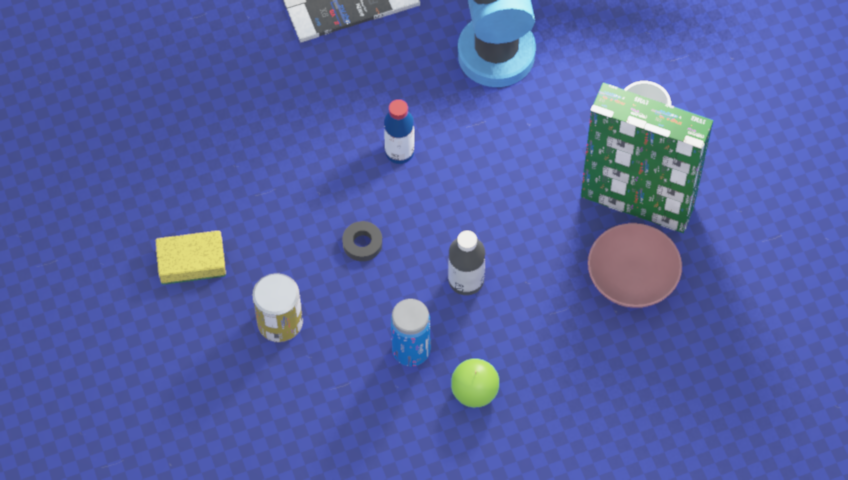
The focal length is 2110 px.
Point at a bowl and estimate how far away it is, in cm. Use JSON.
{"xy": [634, 265], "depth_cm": 351.2}
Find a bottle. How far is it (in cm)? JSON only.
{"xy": [466, 264], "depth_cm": 340.1}
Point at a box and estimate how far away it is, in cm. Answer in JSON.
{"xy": [644, 157], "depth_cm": 338.6}
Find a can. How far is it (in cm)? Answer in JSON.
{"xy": [277, 307], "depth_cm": 336.1}
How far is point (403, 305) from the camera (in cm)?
333.5
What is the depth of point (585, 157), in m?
3.459
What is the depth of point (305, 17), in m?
3.741
